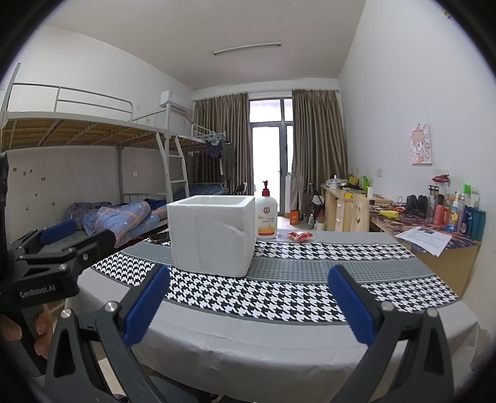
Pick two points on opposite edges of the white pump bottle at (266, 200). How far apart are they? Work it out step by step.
True size ~ 18.4 cm
Opposite edges: (266, 180), (266, 236)
Apparent size = 236 - 180 = 56 px
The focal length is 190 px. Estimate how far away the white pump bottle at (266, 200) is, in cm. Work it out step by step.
Depth = focal length * true size / apparent size = 190 * 18.4 / 56 = 62.4 cm
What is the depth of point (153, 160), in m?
3.04
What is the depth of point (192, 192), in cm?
353.2
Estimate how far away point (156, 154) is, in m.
3.08
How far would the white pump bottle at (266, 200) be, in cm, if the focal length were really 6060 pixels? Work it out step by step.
Depth = focal length * true size / apparent size = 6060 * 18.4 / 56 = 1991.1 cm
